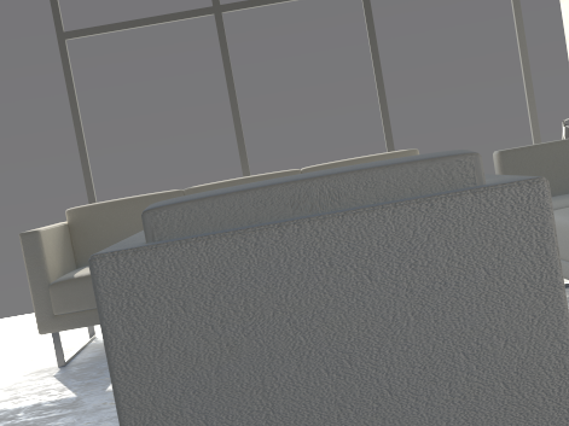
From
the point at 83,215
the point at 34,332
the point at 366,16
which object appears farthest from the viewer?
the point at 366,16

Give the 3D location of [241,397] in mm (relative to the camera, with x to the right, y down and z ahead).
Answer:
(-70, 298, 1714)

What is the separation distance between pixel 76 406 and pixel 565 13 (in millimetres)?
3658

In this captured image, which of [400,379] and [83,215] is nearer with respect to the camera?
[400,379]

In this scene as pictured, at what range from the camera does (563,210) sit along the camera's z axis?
355cm

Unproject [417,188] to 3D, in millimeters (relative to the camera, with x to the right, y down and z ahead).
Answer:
(219, -39, 1766)

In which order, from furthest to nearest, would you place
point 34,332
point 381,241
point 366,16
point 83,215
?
point 366,16 → point 34,332 → point 83,215 → point 381,241

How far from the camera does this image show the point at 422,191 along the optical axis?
1766 millimetres

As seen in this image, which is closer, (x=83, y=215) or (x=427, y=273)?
(x=427, y=273)

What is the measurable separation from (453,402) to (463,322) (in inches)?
5.2

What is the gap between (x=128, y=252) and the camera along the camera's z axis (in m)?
1.70

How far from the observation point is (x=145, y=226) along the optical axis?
1.77m

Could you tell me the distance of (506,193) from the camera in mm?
1701

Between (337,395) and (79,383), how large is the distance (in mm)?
2531

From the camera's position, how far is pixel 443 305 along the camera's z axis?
5.61ft

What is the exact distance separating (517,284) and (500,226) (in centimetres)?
10

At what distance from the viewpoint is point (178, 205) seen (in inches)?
69.6

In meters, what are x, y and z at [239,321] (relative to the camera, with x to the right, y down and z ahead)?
(-0.07, 0.17, 1.71)

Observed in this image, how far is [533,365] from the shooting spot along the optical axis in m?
1.71

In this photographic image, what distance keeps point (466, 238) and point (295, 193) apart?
0.29 m

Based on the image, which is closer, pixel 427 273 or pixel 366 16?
pixel 427 273

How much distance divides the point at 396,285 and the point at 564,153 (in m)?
2.76

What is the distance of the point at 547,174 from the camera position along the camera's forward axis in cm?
428
